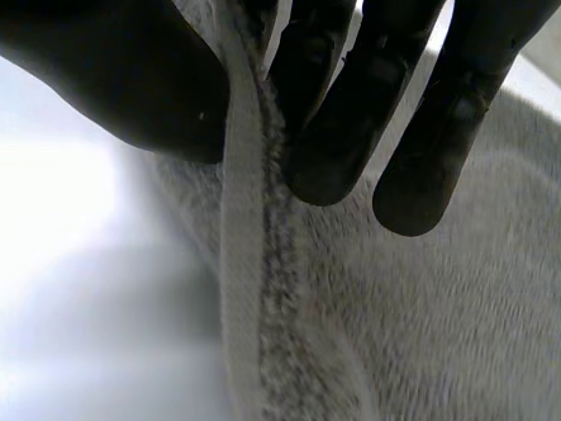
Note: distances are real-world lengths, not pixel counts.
If I drew a straight line from point <526, 61> to point <543, 50>, how long would it be?
Answer: Just about 0.024 meters.
How far away from the viewer does point <560, 22> sit?
Answer: Estimated at 0.646 meters.
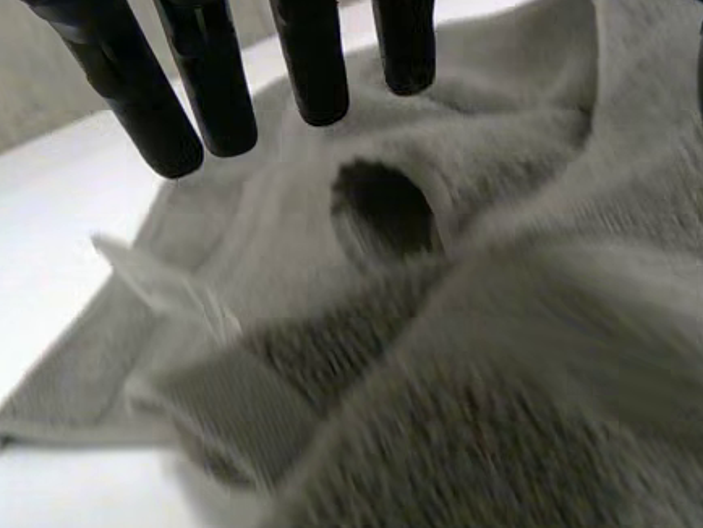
If I drew a straight line from point <127, 153> to point <143, 183>, how long would it be?
Answer: Just about 0.093 meters.
How far away from the viewer does point <5, 2> sit?
Answer: Estimated at 0.681 meters.
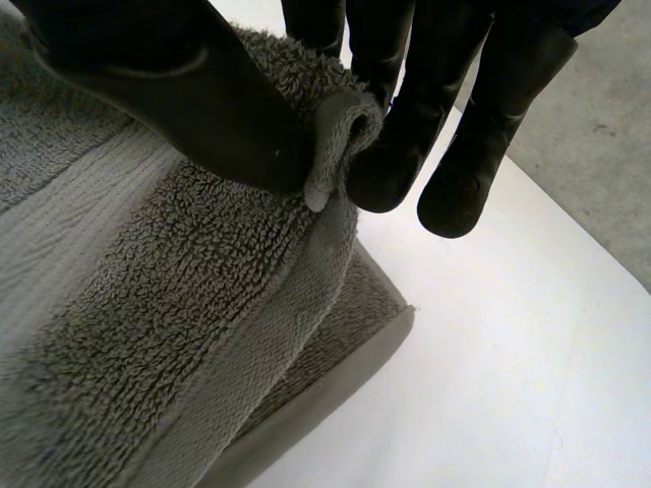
If I drew a straight line from point <479, 435> to point <429, 450>, how long would it be?
Answer: Just about 0.046 meters.
How far away from the viewer does point <292, 400> sit?
Answer: Estimated at 0.198 meters.
